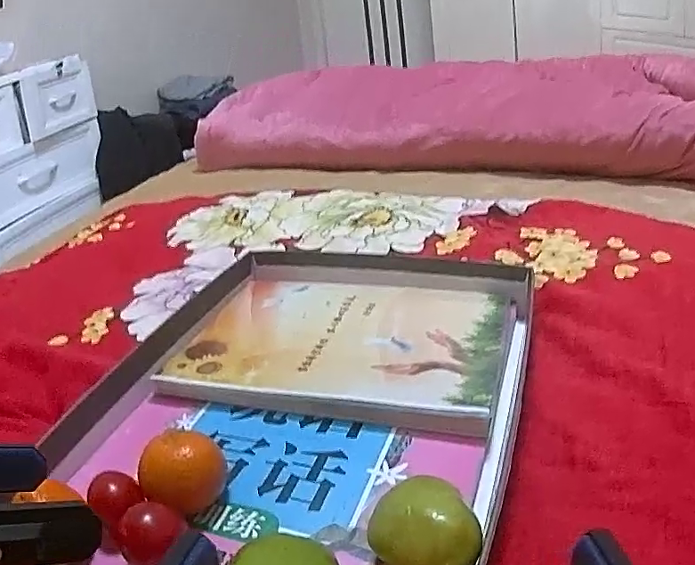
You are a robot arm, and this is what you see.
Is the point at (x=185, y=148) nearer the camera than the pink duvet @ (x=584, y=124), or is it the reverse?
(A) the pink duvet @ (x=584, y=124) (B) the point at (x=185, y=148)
(A)
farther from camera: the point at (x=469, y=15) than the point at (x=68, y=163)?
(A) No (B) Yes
(B)
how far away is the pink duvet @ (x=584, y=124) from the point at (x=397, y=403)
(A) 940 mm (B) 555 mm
(B)
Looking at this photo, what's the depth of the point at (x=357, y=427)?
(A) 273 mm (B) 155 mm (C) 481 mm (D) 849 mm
(A)
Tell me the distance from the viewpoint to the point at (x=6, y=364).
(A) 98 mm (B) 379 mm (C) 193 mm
(B)
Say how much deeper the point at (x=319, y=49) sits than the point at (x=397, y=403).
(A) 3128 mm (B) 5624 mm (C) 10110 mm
(A)
